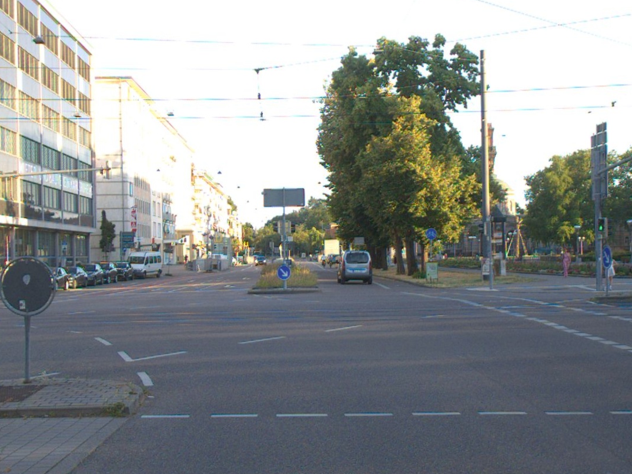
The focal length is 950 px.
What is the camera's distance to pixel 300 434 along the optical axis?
8.59 metres

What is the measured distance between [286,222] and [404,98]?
2974 centimetres

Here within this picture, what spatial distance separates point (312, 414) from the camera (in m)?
9.71

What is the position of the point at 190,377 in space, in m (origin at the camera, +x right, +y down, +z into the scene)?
(-1.67, 1.79, 12.63)

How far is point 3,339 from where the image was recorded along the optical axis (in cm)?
1907

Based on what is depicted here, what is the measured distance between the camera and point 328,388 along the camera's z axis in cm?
1156

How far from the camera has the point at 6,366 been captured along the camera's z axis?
14.4 m

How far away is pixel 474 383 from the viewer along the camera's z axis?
11988 millimetres

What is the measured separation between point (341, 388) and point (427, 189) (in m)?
45.8

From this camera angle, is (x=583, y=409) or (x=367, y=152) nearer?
(x=583, y=409)

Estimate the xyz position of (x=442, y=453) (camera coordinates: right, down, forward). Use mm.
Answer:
(1043, 1701, 7804)

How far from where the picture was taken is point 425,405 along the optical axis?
10.3 metres

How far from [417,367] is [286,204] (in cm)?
3272

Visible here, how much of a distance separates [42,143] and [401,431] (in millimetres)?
75600

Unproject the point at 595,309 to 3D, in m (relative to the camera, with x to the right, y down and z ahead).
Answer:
(7.05, 1.74, 23.94)

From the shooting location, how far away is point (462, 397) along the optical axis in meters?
11.0

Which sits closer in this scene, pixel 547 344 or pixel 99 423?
pixel 99 423

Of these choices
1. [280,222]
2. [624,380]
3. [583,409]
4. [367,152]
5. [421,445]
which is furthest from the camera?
[367,152]

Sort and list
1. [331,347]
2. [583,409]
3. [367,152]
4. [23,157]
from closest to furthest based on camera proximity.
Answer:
[583,409], [331,347], [367,152], [23,157]

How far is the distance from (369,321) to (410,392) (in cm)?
1060

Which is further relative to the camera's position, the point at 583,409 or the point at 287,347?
the point at 287,347

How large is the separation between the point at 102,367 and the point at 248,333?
5.24 metres

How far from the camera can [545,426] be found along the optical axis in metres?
8.97
